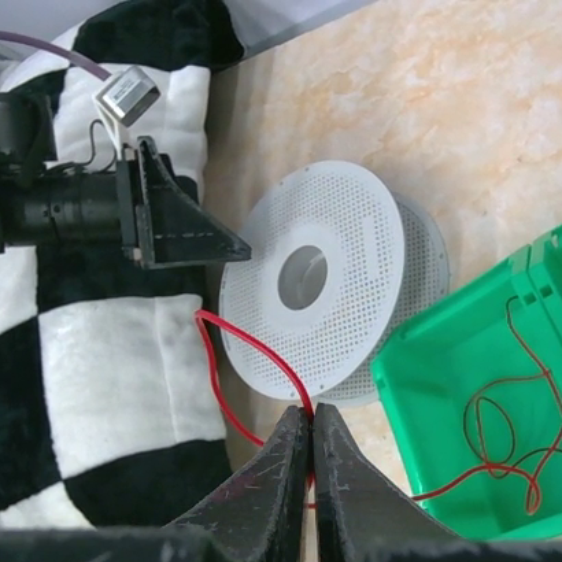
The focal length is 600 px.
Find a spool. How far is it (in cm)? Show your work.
Pixel: (347, 270)
Edge pixels: (280, 354), (388, 191)
Apparent size = sqrt((388 - 280)**2 + (354 - 191)**2) = 196 px
Actual size ~ 15.4 cm
Depth = focal length * actual size / apparent size = 600 * 15.4 / 196 = 47.1 cm
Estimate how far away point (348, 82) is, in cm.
59.2
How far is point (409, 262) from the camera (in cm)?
43.6
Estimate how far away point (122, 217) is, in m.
0.473
